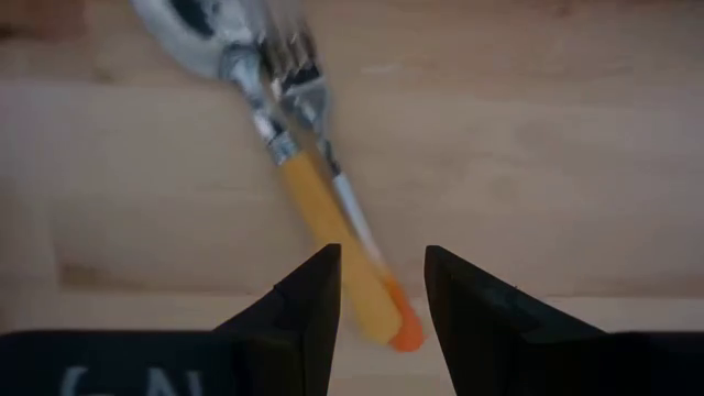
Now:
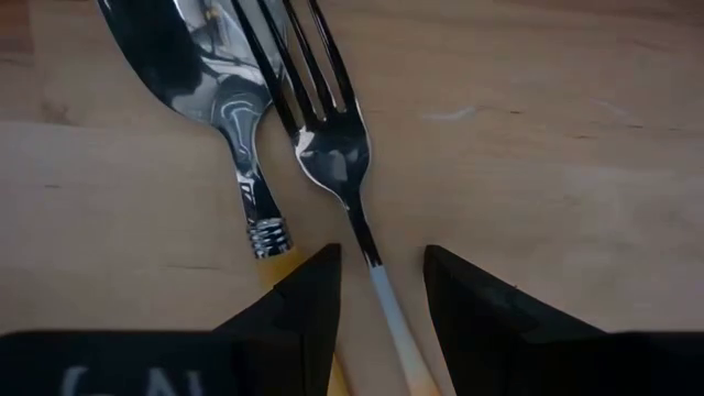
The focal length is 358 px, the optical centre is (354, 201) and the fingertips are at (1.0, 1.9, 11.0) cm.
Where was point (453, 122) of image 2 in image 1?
[388, 74]
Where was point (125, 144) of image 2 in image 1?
[157, 97]
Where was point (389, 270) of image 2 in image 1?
[350, 181]
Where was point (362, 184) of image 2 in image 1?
[325, 118]
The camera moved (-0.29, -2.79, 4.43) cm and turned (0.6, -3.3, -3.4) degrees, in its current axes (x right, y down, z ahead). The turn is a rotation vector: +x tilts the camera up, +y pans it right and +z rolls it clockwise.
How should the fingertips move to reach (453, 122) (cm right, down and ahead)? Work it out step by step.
In image 1: (388, 74)
Lens distortion: small
With the camera's turn undone = (388, 74) rotated by (-0.6, 3.3, 3.4) degrees = (416, 80)
Shift in y = 80 - 122 = -42 px
Pixels from centre = 80 - 201 = -121 px
Depth = (focal length * move down - pixels from centre * move ahead) / shift = (358 * (-2.79) - (-121) * 4.43) / (-42) = (-998.82 - (-536.03)) / (-42) = -462.79 / (-42) = 11.0 cm
Right of the camera = (x - centre x) * depth / focal length = (453 - 354) * 11.0 / 358 = 3.0 cm
Down from the camera = (y - centre y) * depth / focal length = (122 - 201) * 11.0 / 358 = -2.4 cm
From the fingertips = (right, down, depth) - fingertips = (3.0, -2.4, 11.0) - (1.0, 1.9, 11.0) = (2.0, -4.3, 0.0) cm
Between the fingers? no
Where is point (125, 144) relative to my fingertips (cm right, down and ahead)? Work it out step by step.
In image 1: (157, 97)
Lens distortion: small
With the camera's turn undone = (157, 97) rotated by (-0.6, 3.3, 3.4) degrees = (190, 93)
Shift in x = 190 - 125 = 65 px
Pixels from centre = 190 - 354 = -164 px
Depth = (focal length * move right - pixels from centre * move ahead) / shift = (358 * (-0.29) - (-164) * 4.43) / 65 = (-103.82 - (-726.52)) / 65 = 622.7 / 65 = 9.6 cm
Right of the camera = (x - centre x) * depth / focal length = (125 - 354) * 9.6 / 358 = -6.1 cm
Down from the camera = (y - centre y) * depth / focal length = (144 - 201) * 9.6 / 358 = -1.5 cm
From the fingertips = (right, down, depth) - fingertips = (-6.1, -1.5, 9.6) - (1.0, 1.9, 11.0) = (-7.1, -3.4, -1.4) cm
Between the fingers? no
